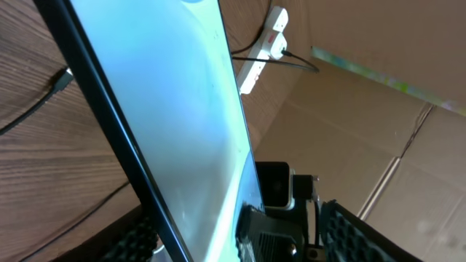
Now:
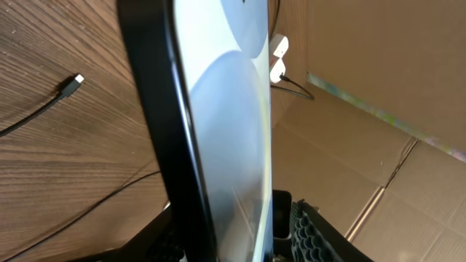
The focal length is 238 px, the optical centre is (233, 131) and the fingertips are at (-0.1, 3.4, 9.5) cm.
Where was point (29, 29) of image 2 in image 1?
[9, 21]
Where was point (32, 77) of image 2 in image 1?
[21, 73]
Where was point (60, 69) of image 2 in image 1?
[49, 62]
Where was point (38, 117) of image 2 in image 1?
[35, 114]
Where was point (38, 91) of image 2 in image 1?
[31, 87]
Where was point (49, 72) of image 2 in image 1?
[38, 66]
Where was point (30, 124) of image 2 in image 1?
[28, 122]
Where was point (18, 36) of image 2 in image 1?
[0, 30]
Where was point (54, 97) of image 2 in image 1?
[48, 92]
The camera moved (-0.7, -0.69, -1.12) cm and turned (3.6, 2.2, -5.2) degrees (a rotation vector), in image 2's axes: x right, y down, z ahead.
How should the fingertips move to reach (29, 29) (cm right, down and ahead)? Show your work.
Same point in image 1: (9, 21)
Lens distortion: small
Without the rotation = (9, 21) rotated by (-3.6, -2.2, 5.2) degrees = (9, 15)
Parallax in x = 9 - 29 = -20 px
Pixels from centre = 9 - 233 = -224 px
Depth = (focal length * move right - pixels from centre * move ahead) / parallax = (238 * (-0.7) - (-224) * (-1.12)) / (-20) = (-166.6 - 250.88) / (-20) = -417.48 / (-20) = 20.9 cm
Right of the camera: about -18.2 cm
Down from the camera: about -9.1 cm
Offset = (right, down, depth) - fingertips = (-18.2, -9.1, 20.9) - (-0.1, 3.4, 9.5) = (-18.1, -12.5, 11.4) cm
Between the fingers? no
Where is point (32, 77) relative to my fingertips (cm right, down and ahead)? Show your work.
Same point in image 1: (21, 73)
Lens distortion: small
Without the rotation = (21, 73) rotated by (-3.6, -2.2, 5.2) degrees = (13, 67)
Parallax in x = 13 - 32 = -19 px
Pixels from centre = 13 - 233 = -220 px
Depth = (focal length * move right - pixels from centre * move ahead) / parallax = (238 * (-0.7) - (-220) * (-1.12)) / (-19) = (-166.6 - 246.4) / (-19) = -413 / (-19) = 21.7 cm
Right of the camera: about -18.7 cm
Down from the camera: about -5.0 cm
Offset = (right, down, depth) - fingertips = (-18.7, -5.0, 21.7) - (-0.1, 3.4, 9.5) = (-18.6, -8.4, 12.2) cm
Between the fingers? no
